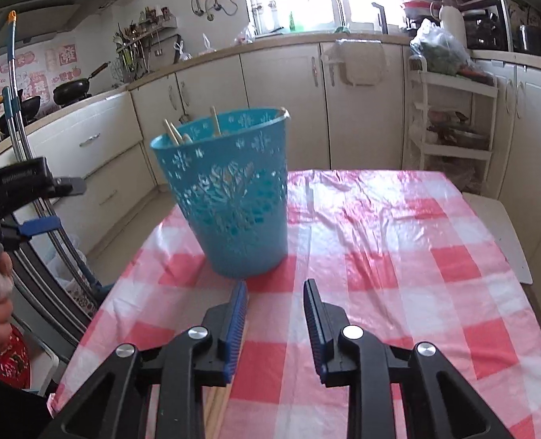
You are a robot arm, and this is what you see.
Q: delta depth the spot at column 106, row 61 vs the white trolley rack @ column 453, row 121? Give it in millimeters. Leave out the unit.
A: 541
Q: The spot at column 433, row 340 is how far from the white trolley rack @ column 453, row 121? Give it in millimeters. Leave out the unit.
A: 1037
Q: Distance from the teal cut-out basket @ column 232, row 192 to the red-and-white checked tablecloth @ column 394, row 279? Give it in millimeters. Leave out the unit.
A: 180
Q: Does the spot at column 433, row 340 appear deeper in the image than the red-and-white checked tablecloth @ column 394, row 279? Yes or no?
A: No.
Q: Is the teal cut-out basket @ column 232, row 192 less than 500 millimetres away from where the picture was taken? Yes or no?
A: Yes.
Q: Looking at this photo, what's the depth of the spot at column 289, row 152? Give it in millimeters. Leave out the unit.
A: 1184
